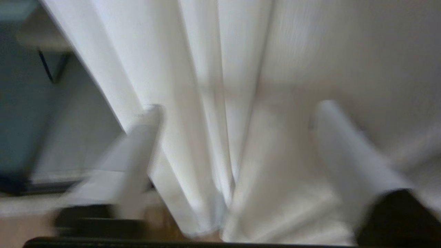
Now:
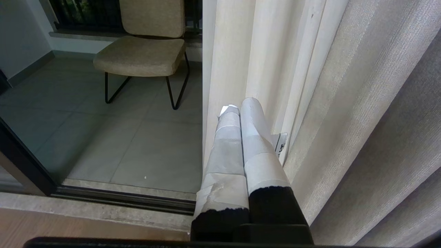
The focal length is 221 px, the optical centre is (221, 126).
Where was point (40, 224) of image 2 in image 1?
[19, 223]
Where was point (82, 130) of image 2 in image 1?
[34, 118]
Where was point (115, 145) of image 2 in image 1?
[76, 129]
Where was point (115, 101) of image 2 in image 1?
[62, 80]
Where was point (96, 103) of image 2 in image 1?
[42, 82]
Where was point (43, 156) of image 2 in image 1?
out of view
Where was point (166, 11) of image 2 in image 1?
out of view
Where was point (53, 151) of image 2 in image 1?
[8, 147]
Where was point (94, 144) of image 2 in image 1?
[53, 131]
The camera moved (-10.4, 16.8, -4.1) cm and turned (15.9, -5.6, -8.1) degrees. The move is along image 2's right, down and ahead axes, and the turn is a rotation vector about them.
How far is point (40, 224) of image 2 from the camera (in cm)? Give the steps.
Same point in image 1: (19, 223)
Lens distortion: small
Without the rotation = (19, 223) rotated by (-15.9, 5.6, 8.1) degrees = (13, 262)
Disparity in y = 262 − 224 = 38 px
Pixels from centre = 262 − 126 = 136 px
Depth = (focal length × move down − pixels from centre × move ahead) ÷ disparity = (221 × 16.8 − 136 × (-4.1)) ÷ 38 = (3712.8 − (-557.6)) ÷ 38 = 4270.4 ÷ 38 = 112.4 cm
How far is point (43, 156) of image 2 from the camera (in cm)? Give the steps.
Same point in image 1: out of view, so can't triangulate
Depth by eye ≈ 144.7 cm
